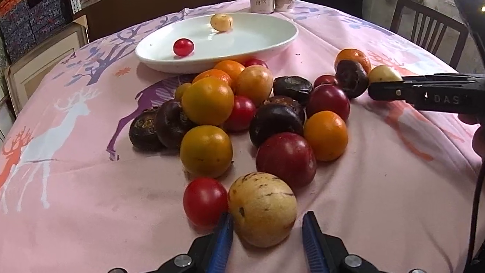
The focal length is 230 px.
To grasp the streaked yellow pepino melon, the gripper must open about 0.033 m.
